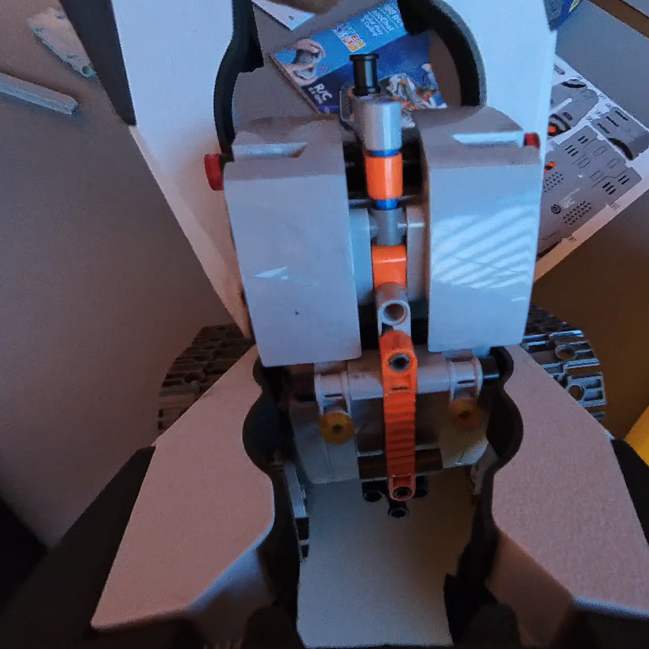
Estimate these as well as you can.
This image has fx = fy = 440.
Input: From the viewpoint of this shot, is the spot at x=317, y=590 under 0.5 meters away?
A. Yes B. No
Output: A
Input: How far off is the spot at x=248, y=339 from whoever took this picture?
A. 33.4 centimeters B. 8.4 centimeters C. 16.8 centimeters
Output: C
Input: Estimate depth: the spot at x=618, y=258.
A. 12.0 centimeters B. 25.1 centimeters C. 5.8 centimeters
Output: B
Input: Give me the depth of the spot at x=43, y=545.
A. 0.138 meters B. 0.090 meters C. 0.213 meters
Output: C
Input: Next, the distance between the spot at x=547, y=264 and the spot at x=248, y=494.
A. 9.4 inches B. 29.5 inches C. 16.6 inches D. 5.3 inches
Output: A
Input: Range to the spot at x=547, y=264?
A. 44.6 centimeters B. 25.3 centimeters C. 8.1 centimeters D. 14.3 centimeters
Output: B
